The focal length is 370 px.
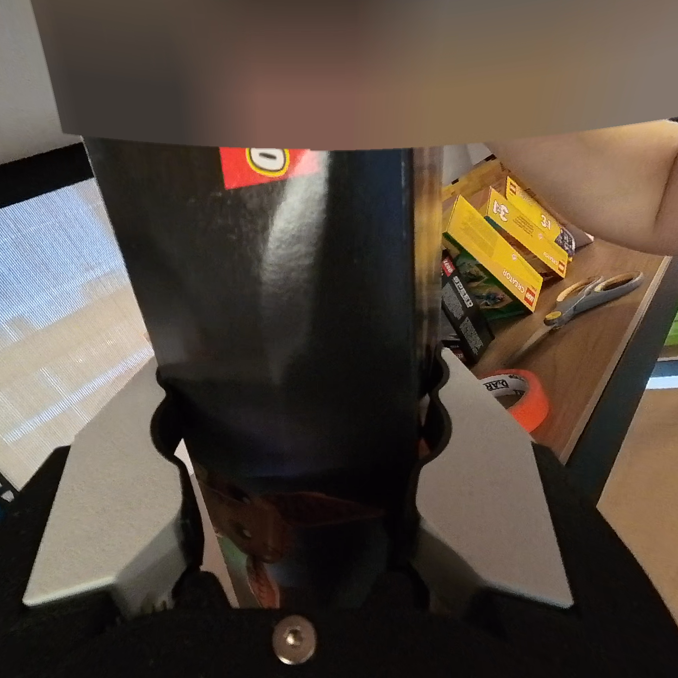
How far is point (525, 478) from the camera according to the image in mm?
79

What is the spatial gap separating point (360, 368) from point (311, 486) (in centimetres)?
3.7

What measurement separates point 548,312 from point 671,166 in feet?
0.699

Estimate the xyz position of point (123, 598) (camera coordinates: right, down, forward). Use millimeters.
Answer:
(-36, 44, 54)

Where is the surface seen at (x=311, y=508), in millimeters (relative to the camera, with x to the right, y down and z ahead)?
(-8, 49, 101)

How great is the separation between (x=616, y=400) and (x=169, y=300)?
400 millimetres

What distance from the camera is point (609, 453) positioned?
333 mm

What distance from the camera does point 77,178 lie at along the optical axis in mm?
648

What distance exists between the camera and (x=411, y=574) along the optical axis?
0.273ft

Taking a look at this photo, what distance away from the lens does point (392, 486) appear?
98 mm

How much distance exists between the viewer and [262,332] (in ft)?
0.285

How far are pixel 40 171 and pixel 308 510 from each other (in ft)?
2.562

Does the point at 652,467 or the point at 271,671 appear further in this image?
the point at 652,467

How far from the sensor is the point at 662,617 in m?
0.056

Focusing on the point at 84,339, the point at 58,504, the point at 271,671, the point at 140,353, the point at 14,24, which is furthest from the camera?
the point at 140,353

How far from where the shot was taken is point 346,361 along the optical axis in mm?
87

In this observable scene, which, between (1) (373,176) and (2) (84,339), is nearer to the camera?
(1) (373,176)

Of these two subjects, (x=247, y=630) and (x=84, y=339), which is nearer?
(x=247, y=630)

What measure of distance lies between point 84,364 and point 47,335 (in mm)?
72

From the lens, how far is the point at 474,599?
59 mm

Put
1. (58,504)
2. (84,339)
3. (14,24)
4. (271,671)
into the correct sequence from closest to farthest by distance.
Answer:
(271,671), (58,504), (14,24), (84,339)

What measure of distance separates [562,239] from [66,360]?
82.9cm

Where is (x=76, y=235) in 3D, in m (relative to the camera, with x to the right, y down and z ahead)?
(-0.467, -0.176, 0.641)
